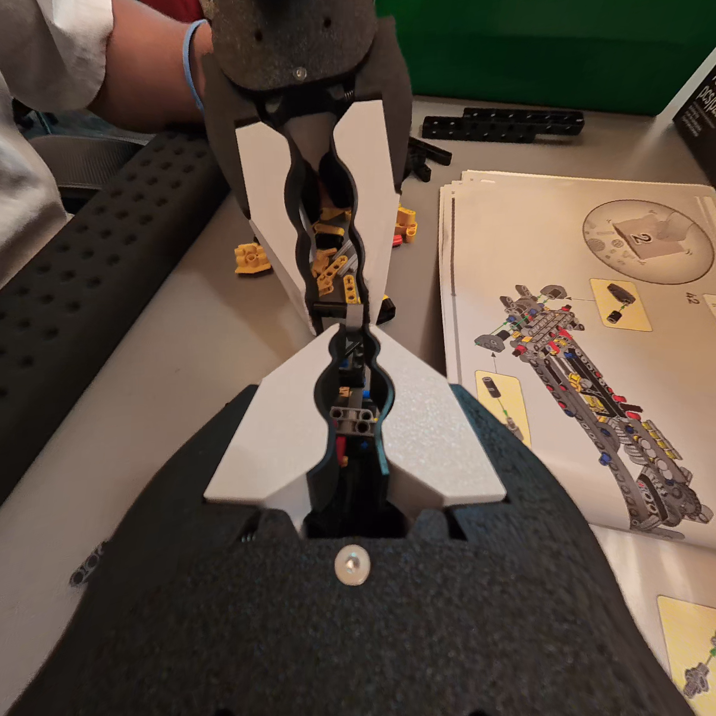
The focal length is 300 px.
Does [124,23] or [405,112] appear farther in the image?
[124,23]

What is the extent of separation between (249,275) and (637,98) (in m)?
0.39

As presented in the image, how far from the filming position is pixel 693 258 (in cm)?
21.1

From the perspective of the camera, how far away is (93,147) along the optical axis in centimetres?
35.8

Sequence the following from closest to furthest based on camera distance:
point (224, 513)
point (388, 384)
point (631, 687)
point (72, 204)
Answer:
point (631, 687) < point (224, 513) < point (388, 384) < point (72, 204)

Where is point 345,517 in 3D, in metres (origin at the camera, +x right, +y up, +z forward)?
(-0.006, -0.079, 0.149)

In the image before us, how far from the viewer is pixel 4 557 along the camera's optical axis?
0.16 m

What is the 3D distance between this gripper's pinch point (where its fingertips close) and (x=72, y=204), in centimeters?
42.5

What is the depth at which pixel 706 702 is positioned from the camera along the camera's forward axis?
0.12 m

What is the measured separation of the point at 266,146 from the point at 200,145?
7.73 inches

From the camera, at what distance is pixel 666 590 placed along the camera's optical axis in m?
0.13

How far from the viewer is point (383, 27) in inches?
5.20

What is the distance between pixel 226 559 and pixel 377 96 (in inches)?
7.00

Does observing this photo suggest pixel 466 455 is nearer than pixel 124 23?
Yes

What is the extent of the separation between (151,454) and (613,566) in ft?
0.80

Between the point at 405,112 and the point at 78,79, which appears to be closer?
the point at 405,112

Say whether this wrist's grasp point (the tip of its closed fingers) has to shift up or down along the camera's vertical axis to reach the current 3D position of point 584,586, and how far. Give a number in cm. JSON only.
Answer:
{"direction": "down", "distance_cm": 5.4}

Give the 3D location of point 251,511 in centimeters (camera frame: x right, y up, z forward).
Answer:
(-2.2, -3.1, 6.2)

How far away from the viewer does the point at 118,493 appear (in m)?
0.17

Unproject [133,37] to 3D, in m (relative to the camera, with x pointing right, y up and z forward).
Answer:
(-0.190, 0.271, 0.254)

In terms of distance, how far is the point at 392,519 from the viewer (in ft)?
0.50

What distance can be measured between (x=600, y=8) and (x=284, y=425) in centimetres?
39.1

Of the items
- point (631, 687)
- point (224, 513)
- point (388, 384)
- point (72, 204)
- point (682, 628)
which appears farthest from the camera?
point (72, 204)

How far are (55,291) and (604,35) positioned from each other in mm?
470

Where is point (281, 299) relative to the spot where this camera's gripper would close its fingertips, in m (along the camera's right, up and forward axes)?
(-0.055, 0.028, 0.069)

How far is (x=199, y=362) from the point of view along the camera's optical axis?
203 mm

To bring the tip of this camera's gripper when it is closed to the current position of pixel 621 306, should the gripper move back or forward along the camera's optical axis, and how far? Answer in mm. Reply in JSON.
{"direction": "forward", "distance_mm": 43}
